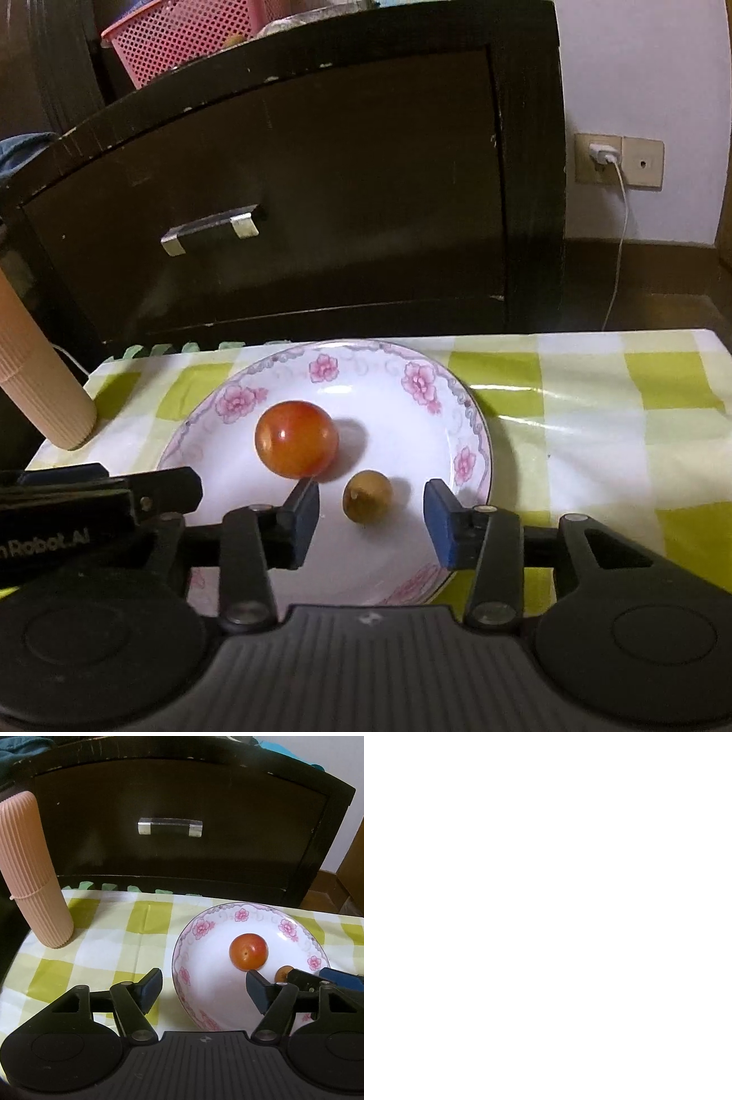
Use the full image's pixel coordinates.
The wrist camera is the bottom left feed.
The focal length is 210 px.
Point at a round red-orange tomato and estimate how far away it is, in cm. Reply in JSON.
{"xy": [248, 951], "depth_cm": 22.2}
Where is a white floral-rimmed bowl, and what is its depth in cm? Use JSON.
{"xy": [206, 929], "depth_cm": 25.3}
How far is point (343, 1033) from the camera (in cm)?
5.3
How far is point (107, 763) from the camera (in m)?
0.193
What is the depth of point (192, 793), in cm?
24.5
